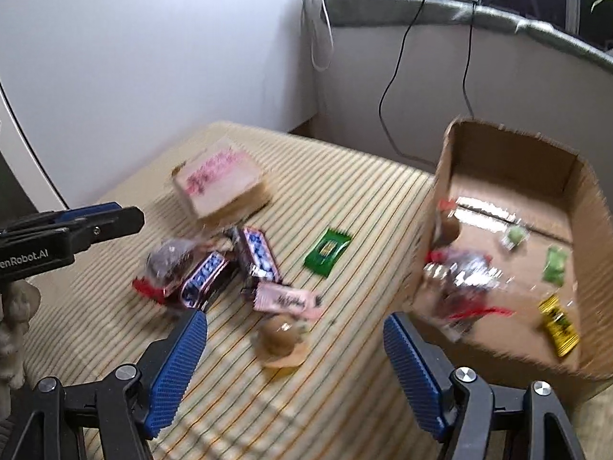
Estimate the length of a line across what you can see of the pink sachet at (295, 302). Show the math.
Actual size ≈ 4.9 cm
Edges: (255, 295), (320, 307)
Apparent size = sqrt((320 - 255)^2 + (307 - 295)^2) = 66 px
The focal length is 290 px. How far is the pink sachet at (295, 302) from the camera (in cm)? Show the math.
Depth = focal length * actual size / apparent size = 290 * 4.9 / 66 = 21.5 cm
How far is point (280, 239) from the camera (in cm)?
26.8
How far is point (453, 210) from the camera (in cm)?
22.3
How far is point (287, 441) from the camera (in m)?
0.149
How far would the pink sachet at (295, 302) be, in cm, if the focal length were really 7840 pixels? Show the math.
Depth = focal length * actual size / apparent size = 7840 * 4.9 / 66 = 582.1 cm
